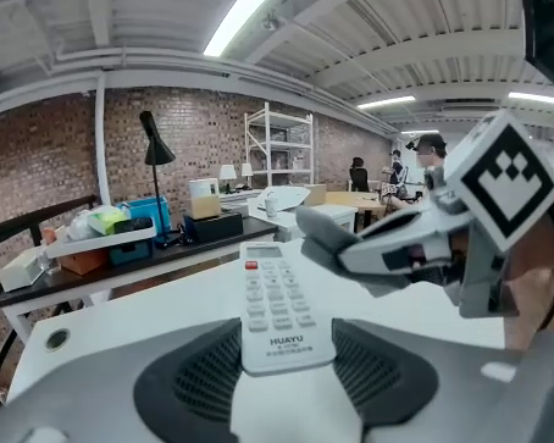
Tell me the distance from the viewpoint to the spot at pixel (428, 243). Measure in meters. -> 0.112 metres
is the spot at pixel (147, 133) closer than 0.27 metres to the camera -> no
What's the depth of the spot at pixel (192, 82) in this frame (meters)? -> 2.151 metres
